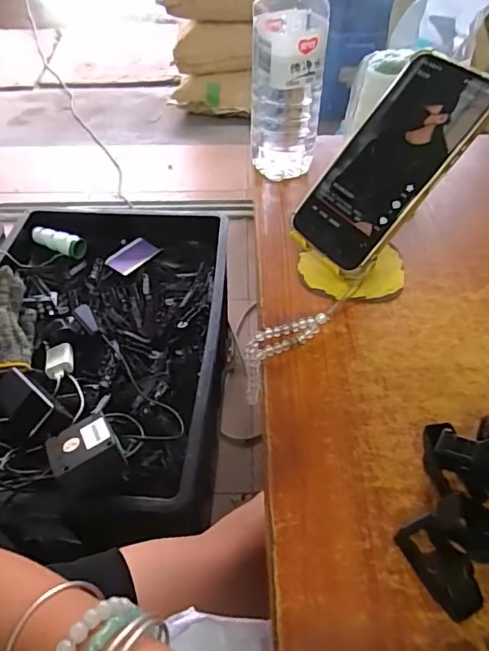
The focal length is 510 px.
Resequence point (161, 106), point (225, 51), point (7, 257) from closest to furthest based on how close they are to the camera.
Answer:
point (7, 257), point (225, 51), point (161, 106)

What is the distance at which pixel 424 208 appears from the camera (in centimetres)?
52.0

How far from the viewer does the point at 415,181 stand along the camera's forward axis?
1.233 ft

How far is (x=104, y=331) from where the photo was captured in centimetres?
86.6

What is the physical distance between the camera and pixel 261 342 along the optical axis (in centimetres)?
40.1

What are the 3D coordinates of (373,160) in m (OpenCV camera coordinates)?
(0.101, -0.130, 0.400)

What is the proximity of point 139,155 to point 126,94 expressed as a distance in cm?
55.8

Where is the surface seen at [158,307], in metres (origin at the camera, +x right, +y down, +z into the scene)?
(-0.153, -0.033, 0.904)

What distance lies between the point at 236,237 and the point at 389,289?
3.570 ft

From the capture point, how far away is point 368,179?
397mm

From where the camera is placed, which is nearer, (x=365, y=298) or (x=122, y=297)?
(x=365, y=298)

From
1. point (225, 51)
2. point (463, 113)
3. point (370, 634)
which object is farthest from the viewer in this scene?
point (225, 51)

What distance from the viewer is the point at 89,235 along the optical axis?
1011 millimetres

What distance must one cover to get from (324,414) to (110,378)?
51.4cm

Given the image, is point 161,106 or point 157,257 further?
point 161,106

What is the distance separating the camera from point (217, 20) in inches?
69.54

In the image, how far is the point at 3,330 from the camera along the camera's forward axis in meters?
0.78

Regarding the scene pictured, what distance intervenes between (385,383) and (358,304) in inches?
3.17

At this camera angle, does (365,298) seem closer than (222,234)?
Yes

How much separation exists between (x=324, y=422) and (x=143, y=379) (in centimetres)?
49.4

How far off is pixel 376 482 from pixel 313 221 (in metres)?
0.21

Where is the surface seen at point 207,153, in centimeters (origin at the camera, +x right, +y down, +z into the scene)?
(-12.5, -58.5, 171.4)

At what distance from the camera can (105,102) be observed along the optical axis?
2.11 metres
